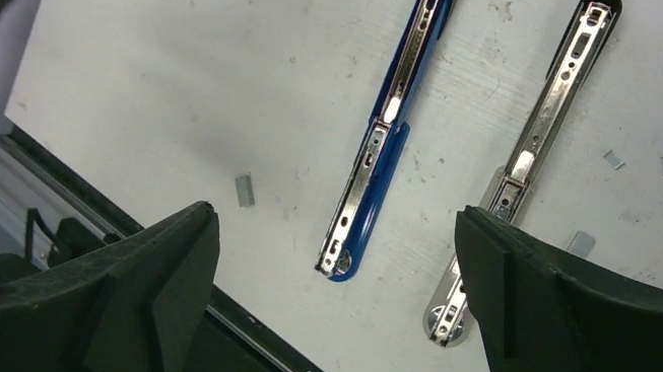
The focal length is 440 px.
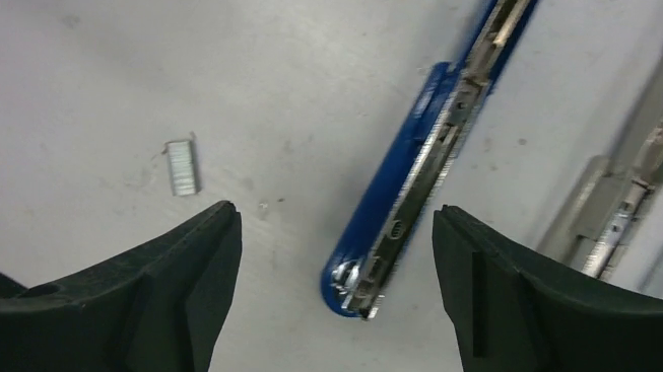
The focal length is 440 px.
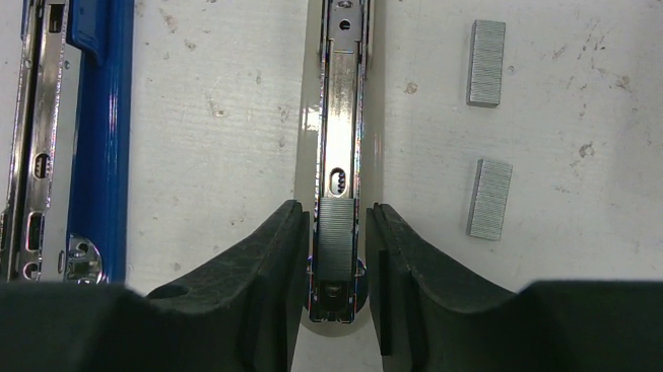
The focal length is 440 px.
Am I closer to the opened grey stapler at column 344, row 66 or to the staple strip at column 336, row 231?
The staple strip.

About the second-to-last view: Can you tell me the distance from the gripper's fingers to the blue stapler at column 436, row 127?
~91 millimeters.

